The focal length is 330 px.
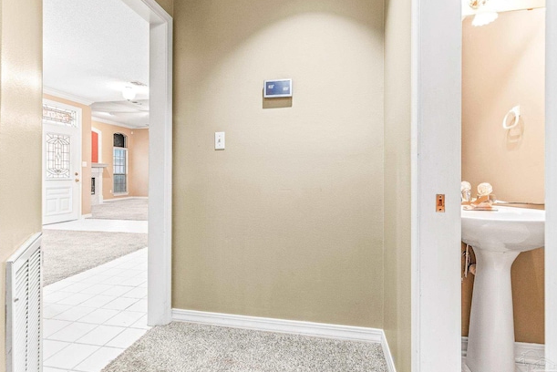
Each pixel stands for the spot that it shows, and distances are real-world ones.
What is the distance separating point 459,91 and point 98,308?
261 cm

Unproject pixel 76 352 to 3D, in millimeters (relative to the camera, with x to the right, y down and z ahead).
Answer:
(-1099, 903, 1782)

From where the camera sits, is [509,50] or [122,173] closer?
[509,50]

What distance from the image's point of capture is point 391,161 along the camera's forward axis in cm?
162

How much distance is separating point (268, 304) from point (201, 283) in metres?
0.45

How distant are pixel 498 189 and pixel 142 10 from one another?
86.7 inches

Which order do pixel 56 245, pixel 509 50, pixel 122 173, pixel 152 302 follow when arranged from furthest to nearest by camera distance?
pixel 122 173 → pixel 56 245 → pixel 152 302 → pixel 509 50

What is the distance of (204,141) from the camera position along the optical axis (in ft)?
6.85

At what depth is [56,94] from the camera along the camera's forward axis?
6.18 m

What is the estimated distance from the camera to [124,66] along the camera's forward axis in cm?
483

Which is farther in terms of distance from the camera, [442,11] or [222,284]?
[222,284]

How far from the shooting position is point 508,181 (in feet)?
5.66

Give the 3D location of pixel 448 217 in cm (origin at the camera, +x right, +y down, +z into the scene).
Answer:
(56, 10, 109)

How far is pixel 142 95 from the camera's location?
6.62m

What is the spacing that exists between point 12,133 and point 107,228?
5.31 meters

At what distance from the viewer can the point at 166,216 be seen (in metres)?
2.06

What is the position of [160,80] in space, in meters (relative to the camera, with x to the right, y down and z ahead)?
(-0.73, -0.65, 2.03)

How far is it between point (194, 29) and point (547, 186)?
2.14 metres

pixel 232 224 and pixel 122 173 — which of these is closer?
pixel 232 224

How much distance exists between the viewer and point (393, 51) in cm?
157

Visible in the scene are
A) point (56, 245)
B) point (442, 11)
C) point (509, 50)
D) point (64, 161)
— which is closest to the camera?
point (442, 11)

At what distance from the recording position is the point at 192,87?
82.4 inches

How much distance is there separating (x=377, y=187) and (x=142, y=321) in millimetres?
1727
